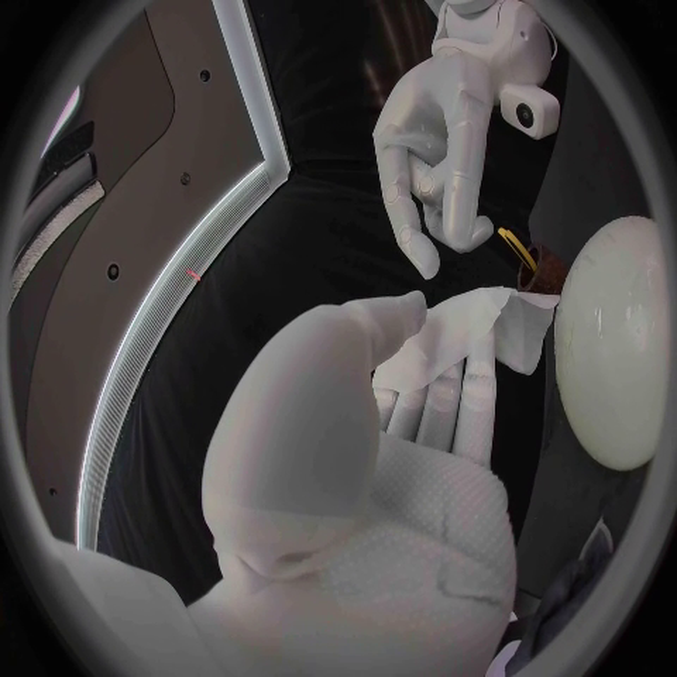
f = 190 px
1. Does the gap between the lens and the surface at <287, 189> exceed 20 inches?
Yes.
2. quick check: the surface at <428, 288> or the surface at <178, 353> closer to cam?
surface at <428, 288>
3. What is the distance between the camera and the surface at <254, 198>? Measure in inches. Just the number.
46.5
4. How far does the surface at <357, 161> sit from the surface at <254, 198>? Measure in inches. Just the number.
30.1
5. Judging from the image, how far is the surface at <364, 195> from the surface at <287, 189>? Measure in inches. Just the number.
24.9
